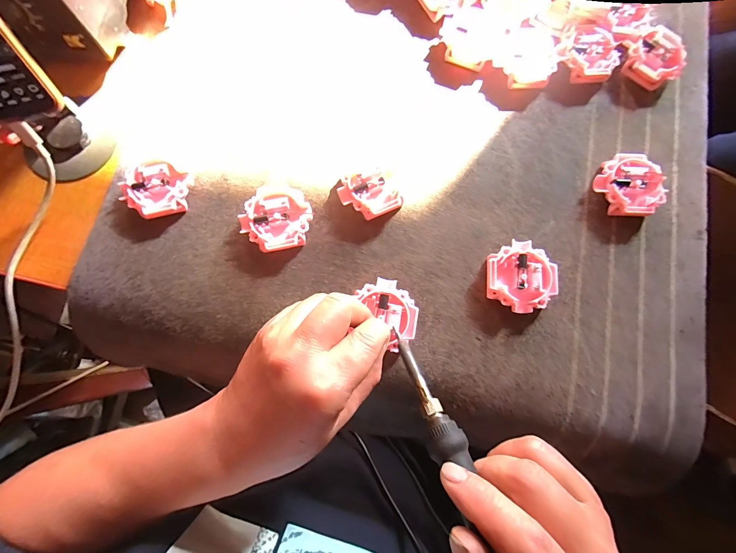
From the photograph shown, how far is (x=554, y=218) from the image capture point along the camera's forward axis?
274 mm

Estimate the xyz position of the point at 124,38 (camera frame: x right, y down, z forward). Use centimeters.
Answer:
(-22.9, -22.3, 30.4)

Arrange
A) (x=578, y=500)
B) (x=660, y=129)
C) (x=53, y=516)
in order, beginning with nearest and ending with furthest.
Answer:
(x=578, y=500) → (x=53, y=516) → (x=660, y=129)

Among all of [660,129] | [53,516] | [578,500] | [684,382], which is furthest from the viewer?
[660,129]

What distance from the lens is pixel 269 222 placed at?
25.5cm

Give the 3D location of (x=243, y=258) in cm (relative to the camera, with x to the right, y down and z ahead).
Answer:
(-10.1, -1.4, 26.3)

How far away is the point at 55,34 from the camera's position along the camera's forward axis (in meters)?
0.277

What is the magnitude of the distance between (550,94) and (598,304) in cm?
19.2

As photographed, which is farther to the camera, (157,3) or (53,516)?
(157,3)

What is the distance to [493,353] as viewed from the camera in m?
0.249

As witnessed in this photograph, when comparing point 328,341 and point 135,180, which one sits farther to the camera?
point 135,180

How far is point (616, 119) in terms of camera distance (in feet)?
0.961

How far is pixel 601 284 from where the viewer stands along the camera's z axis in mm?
261

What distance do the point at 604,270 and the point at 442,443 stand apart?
0.650 ft

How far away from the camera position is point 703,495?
934 millimetres

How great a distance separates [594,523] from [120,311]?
0.337 m

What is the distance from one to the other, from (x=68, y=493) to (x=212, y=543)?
0.098 metres

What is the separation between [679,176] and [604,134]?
7.3 centimetres

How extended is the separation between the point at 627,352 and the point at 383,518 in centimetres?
24.5

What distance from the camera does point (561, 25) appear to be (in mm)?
299

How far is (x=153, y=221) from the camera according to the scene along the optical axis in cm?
26.8

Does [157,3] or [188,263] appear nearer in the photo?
[188,263]

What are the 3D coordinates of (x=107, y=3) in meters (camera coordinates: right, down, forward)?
(-0.228, -0.239, 0.284)
